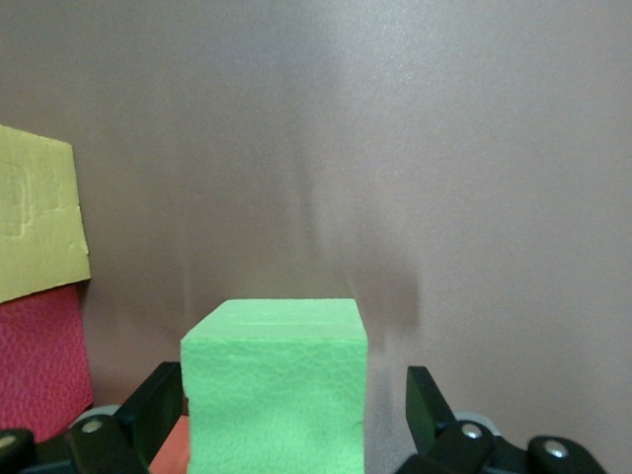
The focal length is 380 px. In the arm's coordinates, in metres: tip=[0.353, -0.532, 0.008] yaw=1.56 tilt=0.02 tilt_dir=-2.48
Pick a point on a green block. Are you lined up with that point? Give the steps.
Green block: pixel (276, 384)
Where the gripper would land: (295, 385)
Error right in the picture ≈ -0.001 m
Error up in the picture ≈ 0.022 m
Picture right, in the arm's axes = (cos(yaw), sin(yaw)) = (cos(1.56), sin(1.56)) = (0.011, 1.000)
Picture up, in the arm's axes = (-sin(yaw), cos(yaw)) = (-1.000, 0.011)
Move = error right × picture right + error up × picture up = -0.001 × (0.011, 1.000) + 0.022 × (-1.000, 0.011) = (-0.022, -0.001) m
Target = tip + move = (0.353, -0.532) + (-0.022, -0.001) = (0.331, -0.533) m
Length of the move = √((-0.022)² + (-0.001)²) = 0.022 m
Lined up (within 0.02 m)? 0.022 ≥ 0.02, so no
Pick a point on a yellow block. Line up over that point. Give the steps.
Yellow block: pixel (36, 222)
Where the gripper would land: (295, 385)
Error right in the picture ≈ -0.099 m
Error up in the picture ≈ 0.072 m
Picture right, in the arm's axes = (cos(yaw), sin(yaw)) = (cos(1.56), sin(1.56)) = (0.011, 1.000)
Picture up, in the arm's axes = (-sin(yaw), cos(yaw)) = (-1.000, 0.011)
Move = error right × picture right + error up × picture up = -0.099 × (0.011, 1.000) + 0.072 × (-1.000, 0.011) = (-0.073, -0.098) m
Target = tip + move = (0.353, -0.532) + (-0.073, -0.098) = (0.280, -0.630) m
Length of the move = √((-0.073)² + (-0.098)²) = 0.122 m
Lined up before moving (within 0.02 m)? 0.122 ≥ 0.02, so no
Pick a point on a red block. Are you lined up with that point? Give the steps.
Red block: pixel (39, 359)
Where the gripper would land: (295, 385)
Error right in the picture ≈ -0.101 m
Error up in the picture ≈ 0.017 m
Picture right, in the arm's axes = (cos(yaw), sin(yaw)) = (cos(1.56), sin(1.56)) = (0.011, 1.000)
Picture up, in the arm's axes = (-sin(yaw), cos(yaw)) = (-1.000, 0.011)
Move = error right × picture right + error up × picture up = -0.101 × (0.011, 1.000) + 0.017 × (-1.000, 0.011) = (-0.018, -0.101) m
Target = tip + move = (0.353, -0.532) + (-0.018, -0.101) = (0.335, -0.633) m
Length of the move = √((-0.018)² + (-0.101)²) = 0.103 m
Lined up (within 0.02 m)? 0.103 ≥ 0.02, so no
